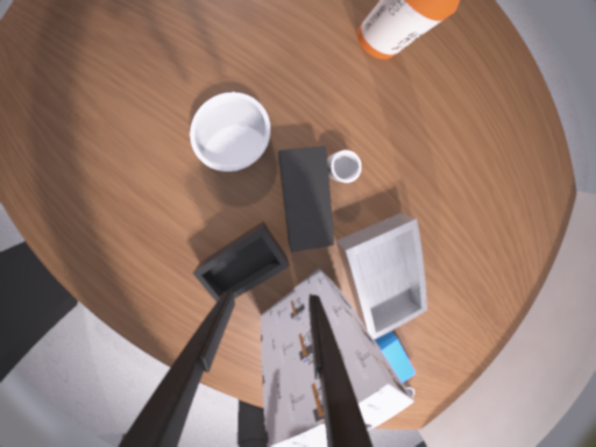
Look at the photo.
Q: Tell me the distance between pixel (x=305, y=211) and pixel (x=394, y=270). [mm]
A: 145
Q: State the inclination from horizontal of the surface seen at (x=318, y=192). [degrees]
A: 0
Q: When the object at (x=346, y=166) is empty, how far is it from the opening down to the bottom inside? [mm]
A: 22
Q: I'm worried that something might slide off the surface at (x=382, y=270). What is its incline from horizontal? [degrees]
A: 0
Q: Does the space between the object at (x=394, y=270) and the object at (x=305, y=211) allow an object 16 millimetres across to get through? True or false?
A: false
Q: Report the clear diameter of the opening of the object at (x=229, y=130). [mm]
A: 70
